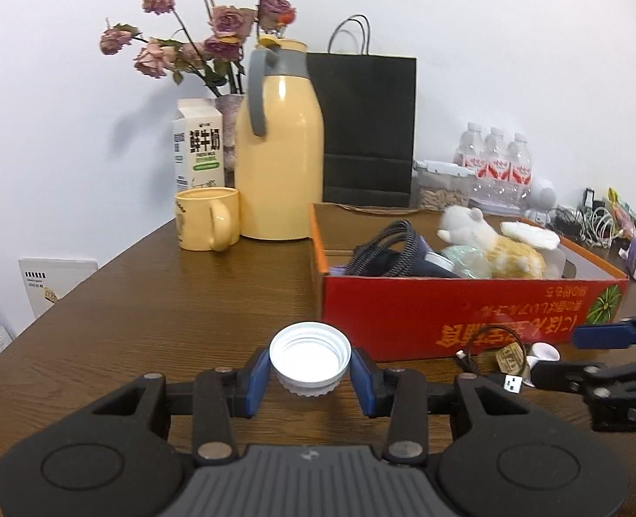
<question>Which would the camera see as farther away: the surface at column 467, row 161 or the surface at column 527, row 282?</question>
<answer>The surface at column 467, row 161.</answer>
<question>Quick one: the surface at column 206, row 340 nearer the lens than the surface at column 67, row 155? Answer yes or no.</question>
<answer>Yes.</answer>
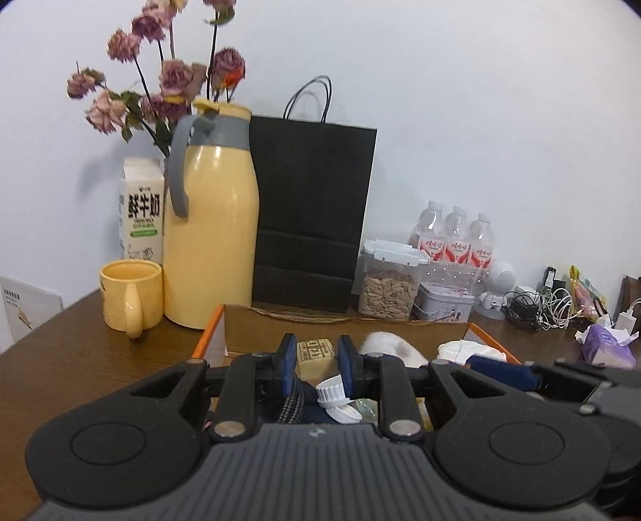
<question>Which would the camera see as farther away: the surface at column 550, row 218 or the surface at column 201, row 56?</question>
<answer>The surface at column 550, row 218.</answer>
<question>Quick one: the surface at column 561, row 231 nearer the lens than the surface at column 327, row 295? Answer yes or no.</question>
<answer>No.</answer>
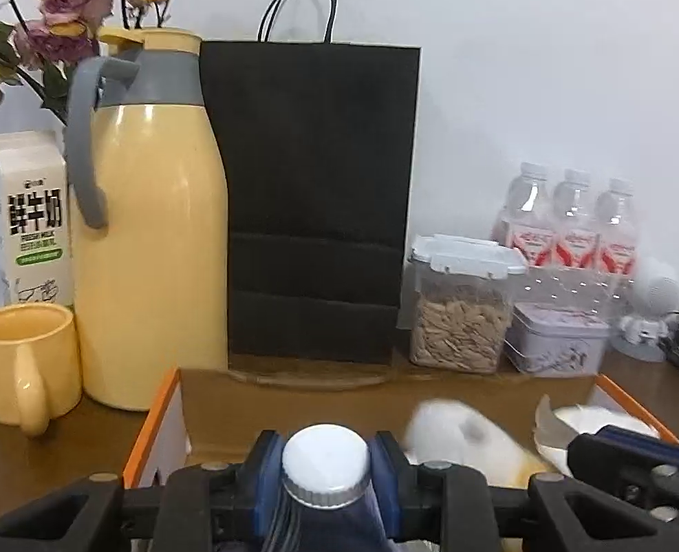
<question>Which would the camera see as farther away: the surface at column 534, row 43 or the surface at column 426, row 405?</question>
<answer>The surface at column 534, row 43.</answer>
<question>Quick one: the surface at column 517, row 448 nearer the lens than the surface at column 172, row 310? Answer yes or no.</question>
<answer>Yes.</answer>
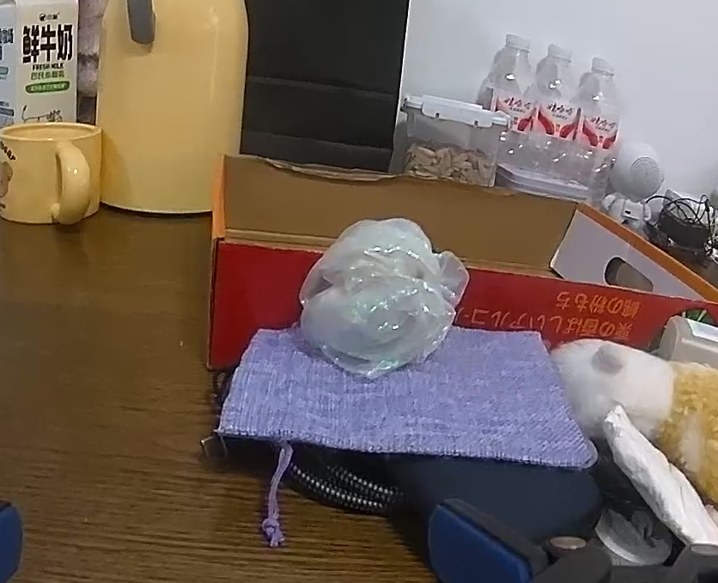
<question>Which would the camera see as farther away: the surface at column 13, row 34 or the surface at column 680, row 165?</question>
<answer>The surface at column 680, row 165.</answer>
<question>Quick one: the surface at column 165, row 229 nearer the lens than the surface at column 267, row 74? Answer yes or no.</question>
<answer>Yes.</answer>
